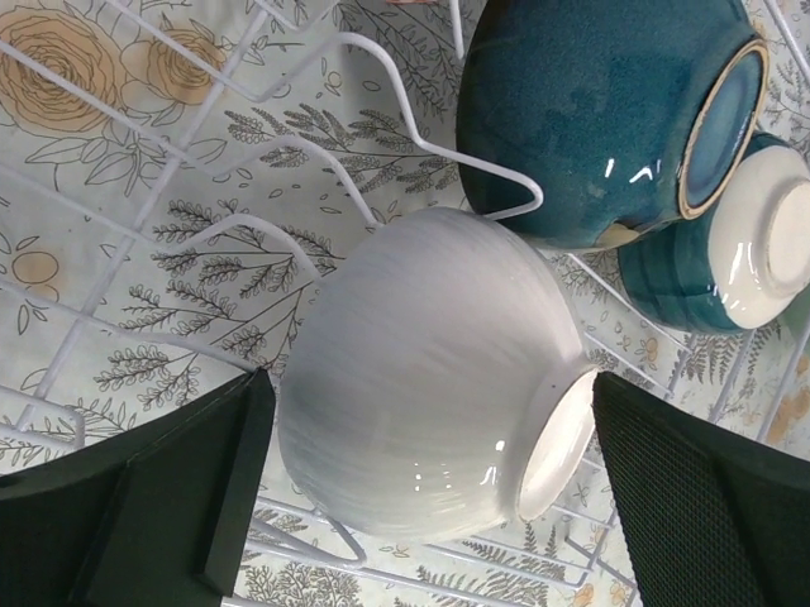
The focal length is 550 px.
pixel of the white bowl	(432, 367)
